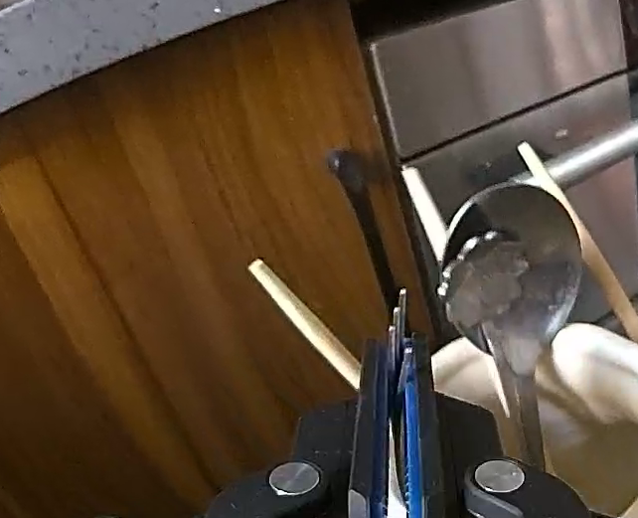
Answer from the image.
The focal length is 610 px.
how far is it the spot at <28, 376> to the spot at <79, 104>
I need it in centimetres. 16.0 centimetres
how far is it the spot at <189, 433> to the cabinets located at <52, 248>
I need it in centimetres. 15.1 centimetres
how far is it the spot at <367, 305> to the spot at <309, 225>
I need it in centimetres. 7.0 centimetres
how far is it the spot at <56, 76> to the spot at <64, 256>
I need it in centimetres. 10.1 centimetres
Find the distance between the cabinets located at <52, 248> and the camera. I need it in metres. 0.308 metres
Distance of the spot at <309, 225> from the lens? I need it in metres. 0.357 metres
